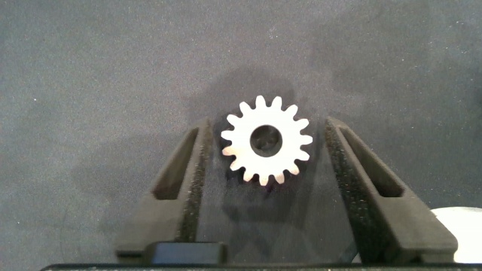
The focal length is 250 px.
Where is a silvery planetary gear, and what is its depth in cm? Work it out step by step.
Location: (263, 116)
Edges: (232, 143), (310, 136)
Size in the image = sqrt((310 - 232)^2 + (143 - 136)^2) = 78 px
Physical size ≈ 3.7 cm
Depth = focal length * physical size / size in the image = 250 * 3.7 / 78 = 11.9 cm
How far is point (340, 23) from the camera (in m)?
0.130
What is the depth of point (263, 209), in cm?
14.1
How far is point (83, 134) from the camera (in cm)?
14.3
